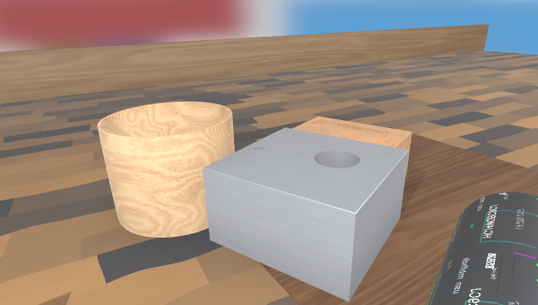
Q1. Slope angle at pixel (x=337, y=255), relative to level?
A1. 90 degrees.

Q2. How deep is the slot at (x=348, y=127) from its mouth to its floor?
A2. 3 mm.

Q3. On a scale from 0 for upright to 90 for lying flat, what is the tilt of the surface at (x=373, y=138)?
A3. 88 degrees.

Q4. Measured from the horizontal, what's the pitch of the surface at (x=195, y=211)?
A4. 89 degrees.

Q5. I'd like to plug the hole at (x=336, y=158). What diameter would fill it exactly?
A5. 34 mm.

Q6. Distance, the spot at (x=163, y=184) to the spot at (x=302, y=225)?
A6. 114 mm.

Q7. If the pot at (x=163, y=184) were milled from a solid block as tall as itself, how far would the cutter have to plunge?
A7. 83 mm.

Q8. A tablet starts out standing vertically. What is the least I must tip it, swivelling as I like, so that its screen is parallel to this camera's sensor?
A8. 22 degrees.

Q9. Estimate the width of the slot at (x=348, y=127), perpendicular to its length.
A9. 18 mm.

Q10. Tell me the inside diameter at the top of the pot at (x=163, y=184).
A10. 107 mm.

